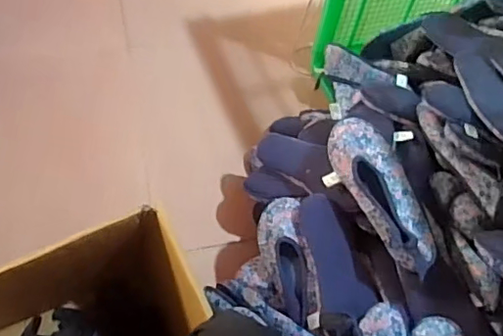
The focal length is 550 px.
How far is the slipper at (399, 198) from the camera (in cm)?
87.8
